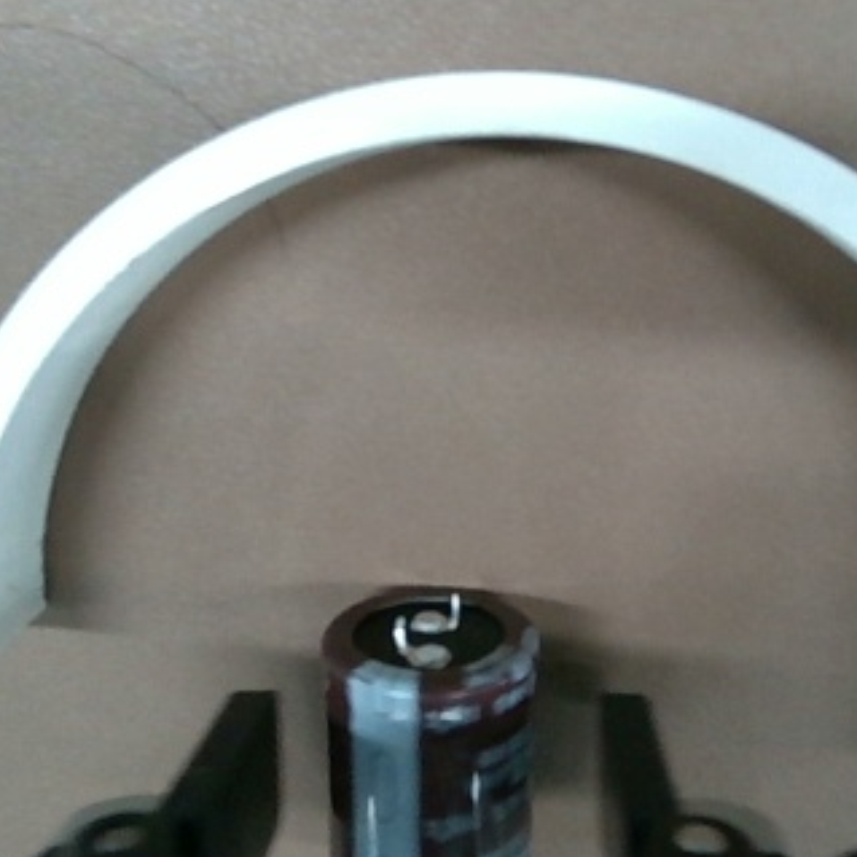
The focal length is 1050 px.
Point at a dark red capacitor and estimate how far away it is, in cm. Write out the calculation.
Pixel: (431, 788)
Edge pixels: (331, 781), (530, 781)
Apparent size = 530 − 331 = 199 px
Physical size ≈ 2.7 cm
Distance from the camera = focal length × physical size ÷ apparent size = 1050 × 2.7 ÷ 199 = 14.2 cm
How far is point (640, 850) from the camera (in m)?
0.12
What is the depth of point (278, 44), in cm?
14.2
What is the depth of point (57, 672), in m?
0.17
